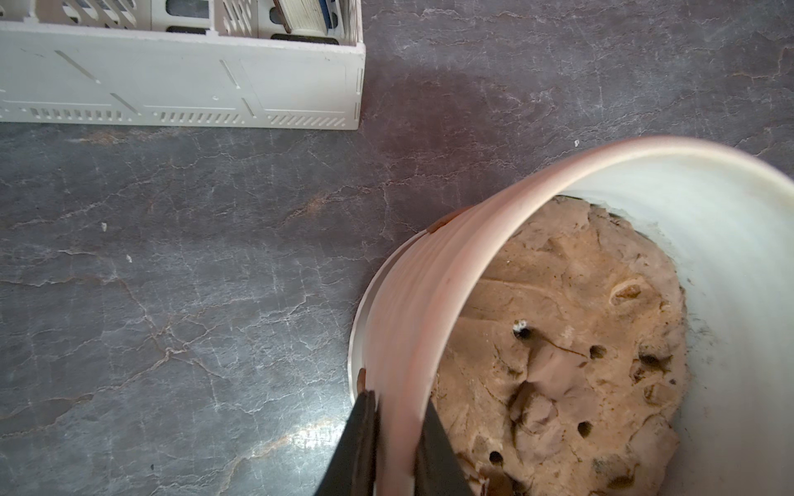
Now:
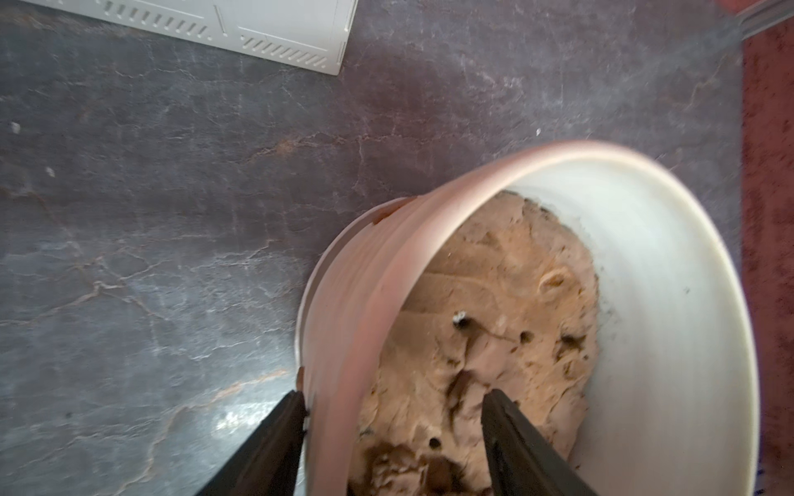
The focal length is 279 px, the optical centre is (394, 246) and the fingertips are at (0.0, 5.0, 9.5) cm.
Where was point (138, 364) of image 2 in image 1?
[203, 420]
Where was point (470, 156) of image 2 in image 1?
[501, 182]
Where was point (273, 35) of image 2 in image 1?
[294, 109]
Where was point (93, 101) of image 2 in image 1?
[157, 194]
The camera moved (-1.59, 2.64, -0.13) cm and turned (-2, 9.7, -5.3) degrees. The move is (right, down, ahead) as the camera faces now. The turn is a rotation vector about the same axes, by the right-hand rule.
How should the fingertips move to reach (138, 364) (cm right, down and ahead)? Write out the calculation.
In image 1: (203, 420)
Lens distortion: small, but non-square pixels can throw off triangulation
Depth ~ 18.9 cm
Right of the camera ~ -17.4 cm
Down from the camera ~ 7.5 cm
Offset = (right, down, depth) - fingertips = (-17.4, 7.5, 18.9) - (0.0, 5.0, 9.5) = (-17.4, 2.5, 9.4) cm
Would the fingertips close on that exact spot? no
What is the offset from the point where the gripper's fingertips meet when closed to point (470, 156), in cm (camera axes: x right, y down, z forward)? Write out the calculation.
In image 1: (501, 182)
Lens distortion: small, but non-square pixels can throw off triangulation
Depth ~ 28.6 cm
Right of the camera ~ 7.9 cm
Down from the camera ~ -8.6 cm
Offset = (right, down, depth) - fingertips = (7.9, -8.6, 28.6) - (0.0, 5.0, 9.5) = (7.9, -13.6, 19.1) cm
Would the fingertips close on that exact spot? no
